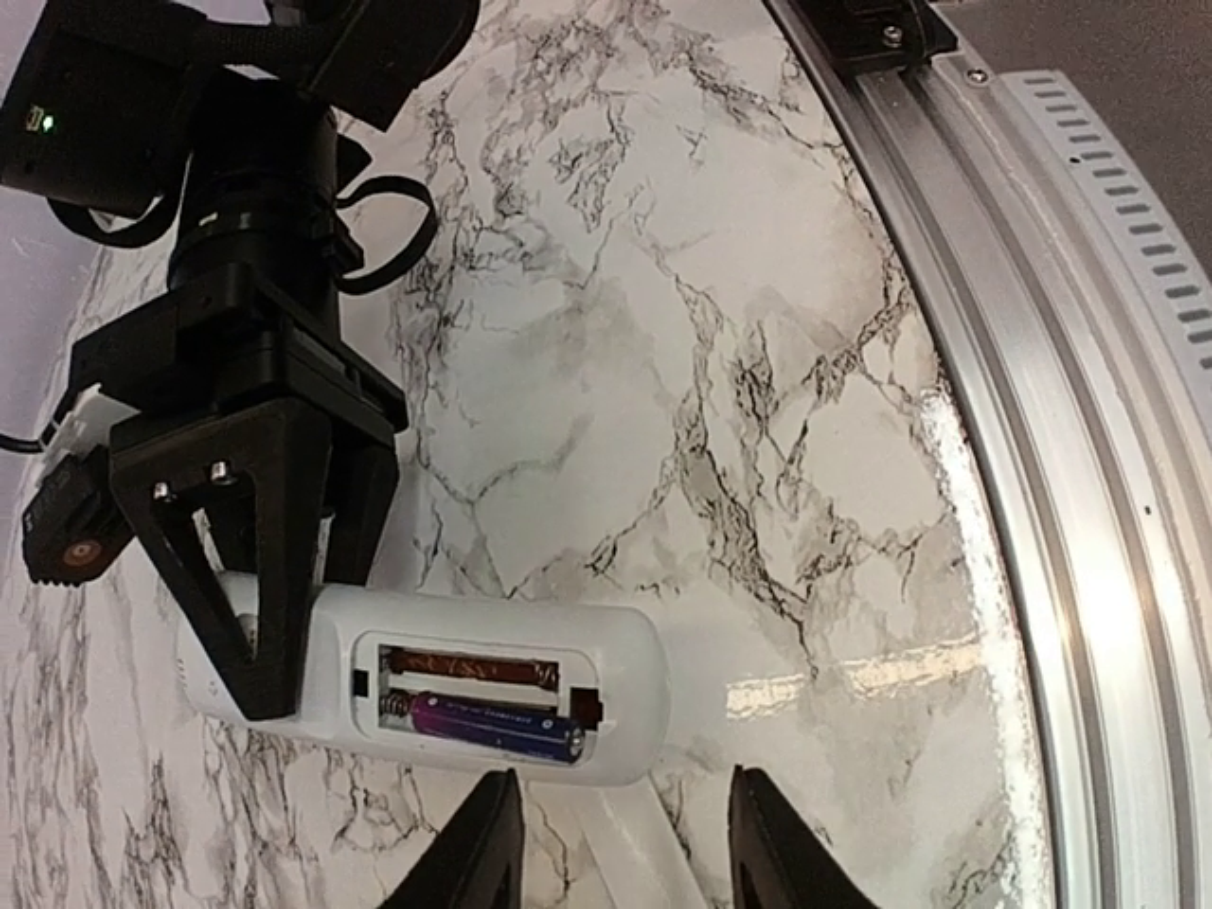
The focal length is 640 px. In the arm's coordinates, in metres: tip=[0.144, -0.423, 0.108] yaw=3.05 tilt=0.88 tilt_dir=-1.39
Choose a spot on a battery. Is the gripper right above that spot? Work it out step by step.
Battery: pixel (519, 730)
Where the gripper would land: (726, 765)
Error right in the image ≈ -0.036 m
Error up in the image ≈ 0.012 m
Image right, in the arm's axes = (cos(yaw), sin(yaw)) = (cos(3.05), sin(3.05)) = (-0.996, 0.091)
Image up, in the arm's axes = (-sin(yaw), cos(yaw)) = (-0.091, -0.996)
Move = error right × image right + error up × image up = -0.036 × (-0.996, 0.091) + 0.012 × (-0.091, -0.996) = (0.035, -0.015) m
New position = tip + move = (0.144, -0.423) + (0.035, -0.015) = (0.179, -0.438) m
Length of the move = √(0.035² + (-0.015)²) = 0.038 m
Lined up (within 0.02 m)? 0.038 ≥ 0.02, so no
